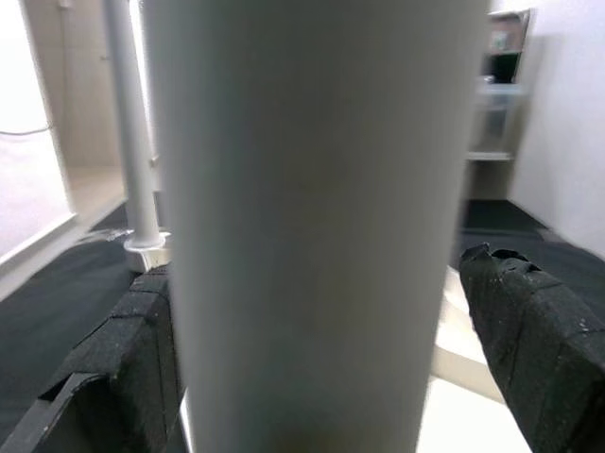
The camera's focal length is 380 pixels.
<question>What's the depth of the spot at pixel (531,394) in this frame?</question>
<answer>7.3 cm</answer>
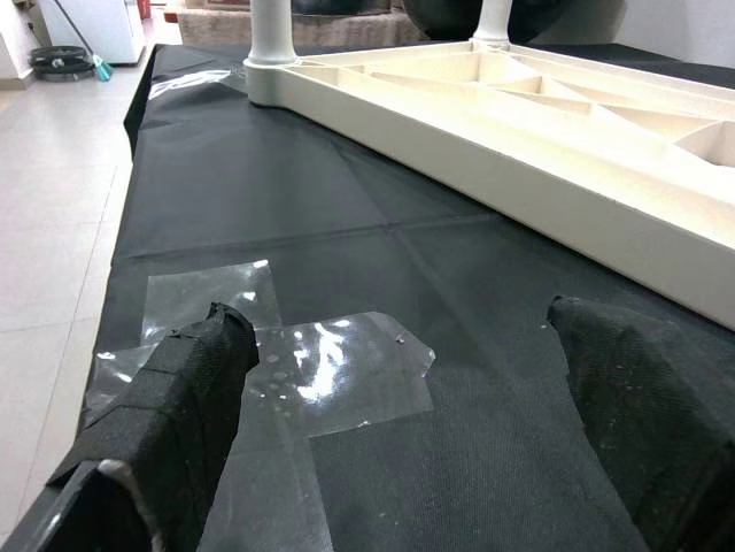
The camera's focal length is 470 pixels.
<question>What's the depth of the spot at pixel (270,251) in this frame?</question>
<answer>24.2 cm</answer>
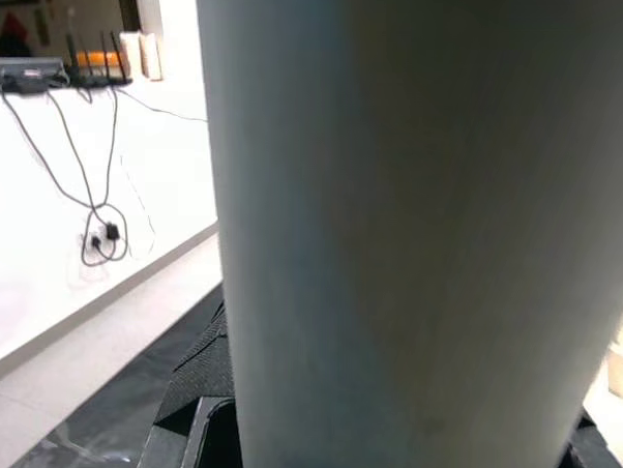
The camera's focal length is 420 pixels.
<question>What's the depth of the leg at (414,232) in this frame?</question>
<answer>4.6 cm</answer>
